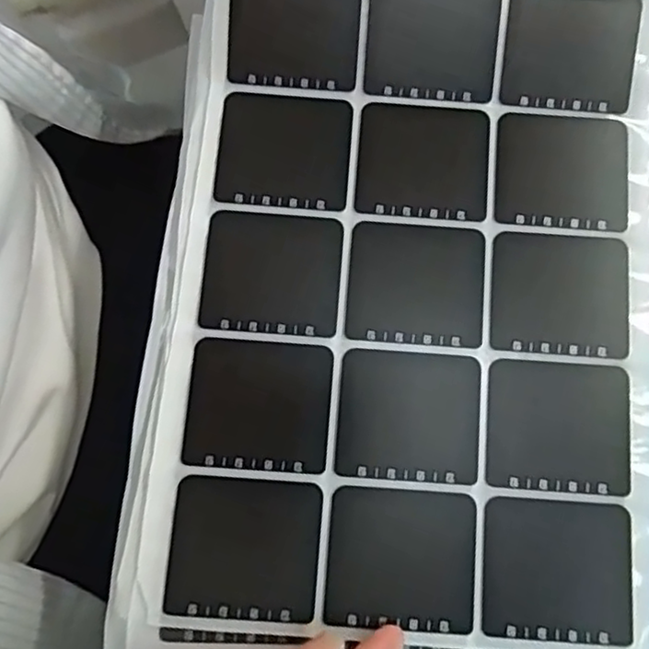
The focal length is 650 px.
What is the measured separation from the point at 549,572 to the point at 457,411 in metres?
0.067

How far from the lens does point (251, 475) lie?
258mm

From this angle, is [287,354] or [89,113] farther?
[89,113]

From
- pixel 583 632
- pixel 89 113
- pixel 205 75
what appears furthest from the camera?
pixel 89 113

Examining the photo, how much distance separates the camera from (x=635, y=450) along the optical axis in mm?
252

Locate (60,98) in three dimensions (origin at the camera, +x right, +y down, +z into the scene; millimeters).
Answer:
(-130, -114, 322)

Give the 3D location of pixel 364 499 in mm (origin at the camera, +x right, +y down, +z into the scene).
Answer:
(16, 66, 256)

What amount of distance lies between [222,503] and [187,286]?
8.5 cm

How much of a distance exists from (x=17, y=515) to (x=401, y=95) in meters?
0.279

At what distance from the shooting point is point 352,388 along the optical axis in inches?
10.26

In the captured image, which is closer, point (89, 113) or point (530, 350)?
point (530, 350)

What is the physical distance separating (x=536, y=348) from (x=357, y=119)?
122mm

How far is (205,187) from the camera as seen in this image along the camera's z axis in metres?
0.270

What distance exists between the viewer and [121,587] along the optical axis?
0.844 feet

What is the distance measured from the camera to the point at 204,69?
0.274 metres

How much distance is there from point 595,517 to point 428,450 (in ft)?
0.223

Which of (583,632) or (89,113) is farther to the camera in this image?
(89,113)

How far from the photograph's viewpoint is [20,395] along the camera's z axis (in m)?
0.327

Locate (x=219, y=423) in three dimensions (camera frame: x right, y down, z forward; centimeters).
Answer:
(-4.0, 3.7, 26.1)

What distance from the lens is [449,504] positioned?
255mm

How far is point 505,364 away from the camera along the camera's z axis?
258 mm

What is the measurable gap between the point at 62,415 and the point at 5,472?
3.7 centimetres

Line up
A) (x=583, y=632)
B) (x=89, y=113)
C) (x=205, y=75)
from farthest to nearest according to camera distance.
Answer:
1. (x=89, y=113)
2. (x=205, y=75)
3. (x=583, y=632)
